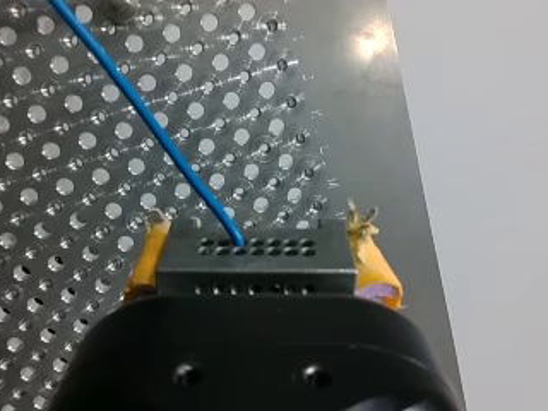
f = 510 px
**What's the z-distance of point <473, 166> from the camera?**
Roughly 13.7 in

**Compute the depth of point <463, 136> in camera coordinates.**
Roughly 13.5 in

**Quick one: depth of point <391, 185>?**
Roughly 12.9 in

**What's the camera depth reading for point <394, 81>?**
Roughly 12.4 in

